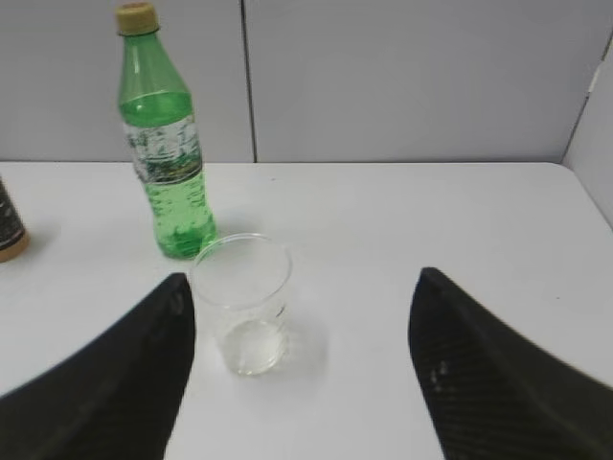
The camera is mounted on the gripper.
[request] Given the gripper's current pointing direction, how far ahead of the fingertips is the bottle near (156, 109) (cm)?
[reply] 27.2 cm
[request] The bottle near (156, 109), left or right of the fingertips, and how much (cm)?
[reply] Left 11.0 cm
